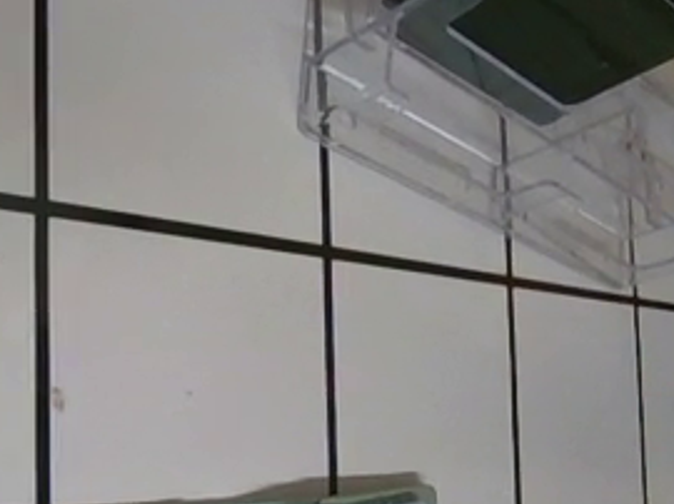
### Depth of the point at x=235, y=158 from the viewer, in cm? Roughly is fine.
27

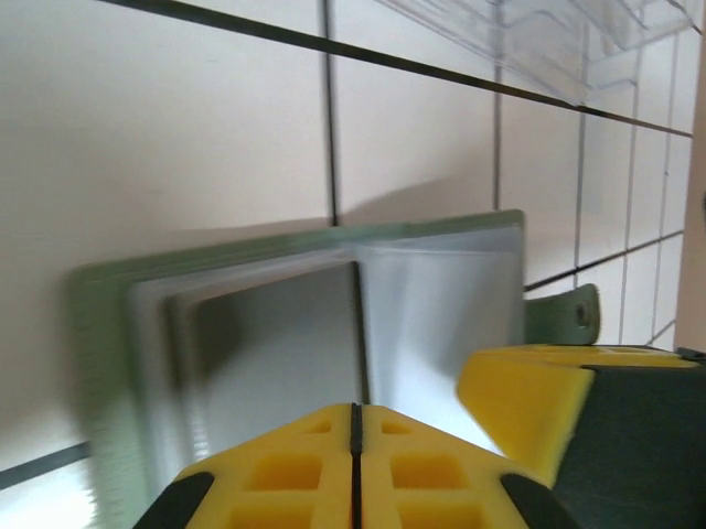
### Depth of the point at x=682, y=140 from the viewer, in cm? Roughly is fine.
43

